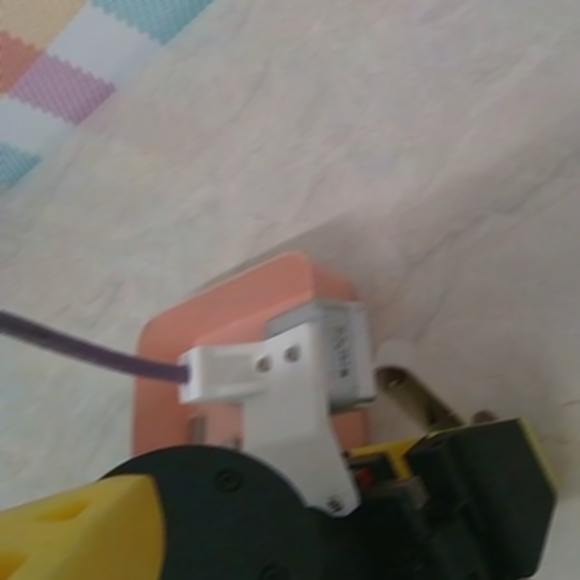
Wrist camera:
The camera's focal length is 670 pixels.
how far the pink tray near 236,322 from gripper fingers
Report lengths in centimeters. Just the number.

40.0

